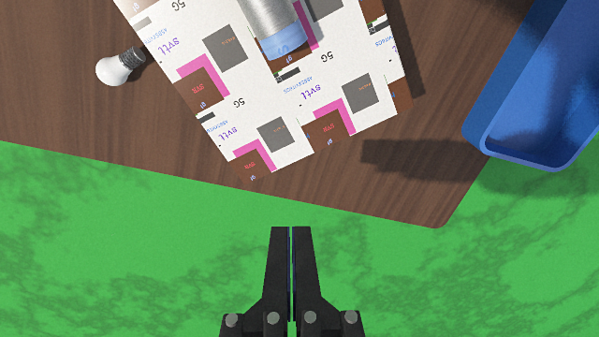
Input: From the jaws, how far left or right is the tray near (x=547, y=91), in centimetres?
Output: right: 20.7 cm
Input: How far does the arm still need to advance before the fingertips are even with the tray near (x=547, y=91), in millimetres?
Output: 117 mm
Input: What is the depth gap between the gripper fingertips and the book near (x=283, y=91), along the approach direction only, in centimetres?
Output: 8.3 cm
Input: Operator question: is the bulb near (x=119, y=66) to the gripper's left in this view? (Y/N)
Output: Y
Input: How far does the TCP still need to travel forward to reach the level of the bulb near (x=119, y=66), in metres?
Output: 0.096 m
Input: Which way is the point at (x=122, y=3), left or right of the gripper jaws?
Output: left
